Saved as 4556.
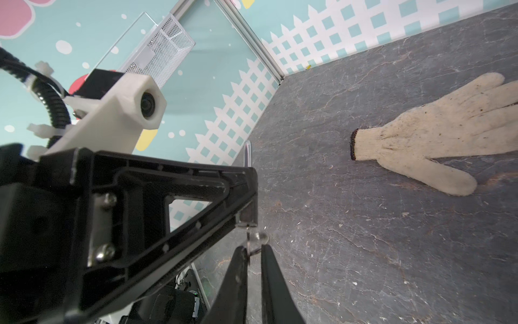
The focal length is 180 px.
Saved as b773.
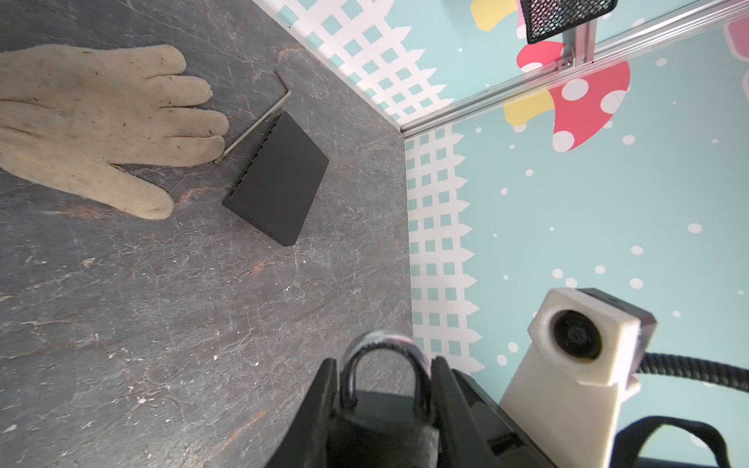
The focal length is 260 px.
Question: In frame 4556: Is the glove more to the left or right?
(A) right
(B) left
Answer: (A)

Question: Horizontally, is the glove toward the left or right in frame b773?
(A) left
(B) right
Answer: (A)

